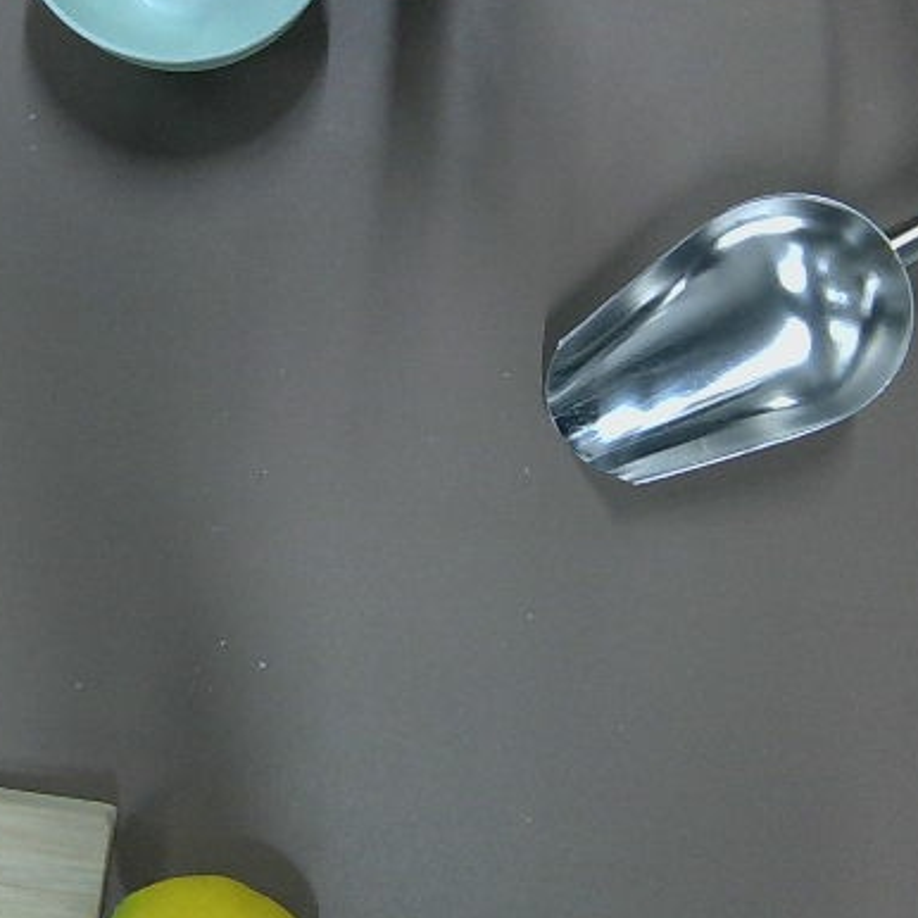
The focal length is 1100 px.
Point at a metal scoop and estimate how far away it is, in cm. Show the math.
Position in the image: (769, 327)
Opposite edges: (782, 196), (854, 412)
Span in pixels = sqrt((854 - 782)**2 + (412 - 196)**2) = 228 px
Physical span ~ 9.4 cm
Depth = focal length * physical span / span in pixels = 1100 * 9.4 / 228 = 45.4 cm
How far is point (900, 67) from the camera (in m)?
0.50
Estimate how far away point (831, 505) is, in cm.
48.2
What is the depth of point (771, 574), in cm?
48.0
